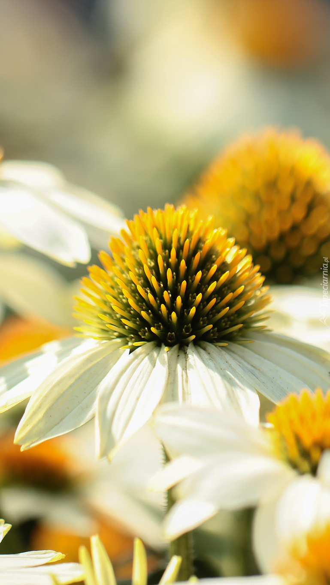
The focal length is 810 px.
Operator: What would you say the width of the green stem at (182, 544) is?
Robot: Roughly 0.4 cm.
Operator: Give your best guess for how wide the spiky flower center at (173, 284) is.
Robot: Roughly 3.6 cm.
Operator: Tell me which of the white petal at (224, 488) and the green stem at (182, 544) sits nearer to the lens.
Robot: The white petal.
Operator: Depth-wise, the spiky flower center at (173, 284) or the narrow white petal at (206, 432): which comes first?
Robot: The narrow white petal.
